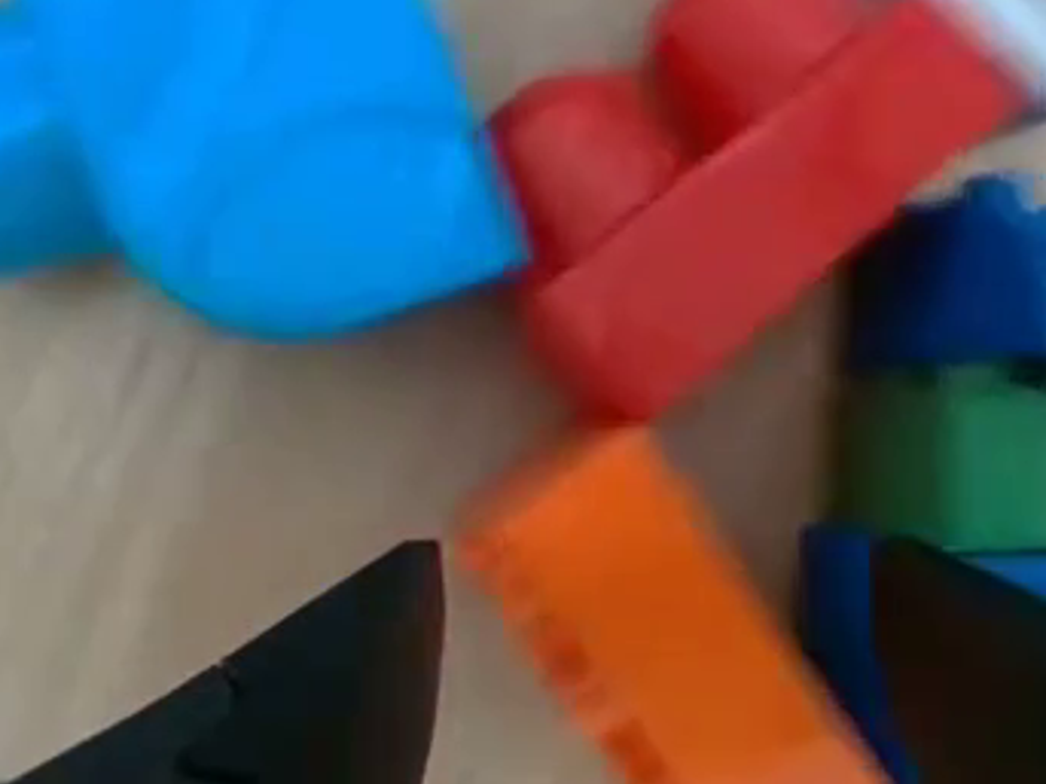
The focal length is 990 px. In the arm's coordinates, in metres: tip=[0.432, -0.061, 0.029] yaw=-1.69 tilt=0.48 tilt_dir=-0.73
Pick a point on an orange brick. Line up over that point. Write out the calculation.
Orange brick: pixel (690, 678)
Where the gripper would land: (651, 570)
Offset right in the picture ≈ 0.005 m
Offset up in the picture ≈ -0.013 m
Picture right, in the arm's axes = (cos(yaw), sin(yaw)) = (cos(-1.69), sin(-1.69)) = (-0.119, -0.993)
Picture up, in the arm's axes = (-sin(yaw), cos(yaw)) = (0.993, -0.119)
Move = offset right × picture right + offset up × picture up = 0.005 × (-0.119, -0.993) + (-0.013) × (0.993, -0.119) = (-0.014, -0.003) m
New position = tip + move = (0.432, -0.061) + (-0.014, -0.003) = (0.418, -0.064) m
Distance to move = √((-0.014)² + (-0.003)²) = 0.014 m
Lined up to begin with (within 0.02 m)? 0.014 < 0.02, so yes
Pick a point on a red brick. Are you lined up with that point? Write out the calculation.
Red brick: pixel (751, 160)
Where the gripper would land: (651, 570)
Offset right in the picture ≈ 0.014 m
Offset up in the picture ≈ 0.047 m
Picture right, in the arm's axes = (cos(yaw), sin(yaw)) = (cos(-1.69), sin(-1.69)) = (-0.119, -0.993)
Picture up, in the arm's axes = (-sin(yaw), cos(yaw)) = (0.993, -0.119)
Move = offset right × picture right + offset up × picture up = 0.014 × (-0.119, -0.993) + 0.047 × (0.993, -0.119) = (0.045, -0.019) m
New position = tip + move = (0.432, -0.061) + (0.045, -0.019) = (0.477, -0.080) m
Distance to move = √(0.045² + (-0.019)²) = 0.049 m
Lined up (within 0.02 m)? 0.049 ≥ 0.02, so no
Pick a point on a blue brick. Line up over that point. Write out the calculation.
Blue brick: pixel (202, 99)
Where the gripper would land: (651, 570)
Offset right in the picture ≈ -0.047 m
Offset up in the picture ≈ 0.049 m
Picture right, in the arm's axes = (cos(yaw), sin(yaw)) = (cos(-1.69), sin(-1.69)) = (-0.119, -0.993)
Picture up, in the arm's axes = (-sin(yaw), cos(yaw)) = (0.993, -0.119)
Move = offset right × picture right + offset up × picture up = -0.047 × (-0.119, -0.993) + 0.049 × (0.993, -0.119) = (0.054, 0.041) m
New position = tip + move = (0.432, -0.061) + (0.054, 0.041) = (0.486, -0.020) m
Distance to move = √(0.054² + 0.041²) = 0.068 m
Lined up to begin with (within 0.02 m)? 0.068 ≥ 0.02, so no
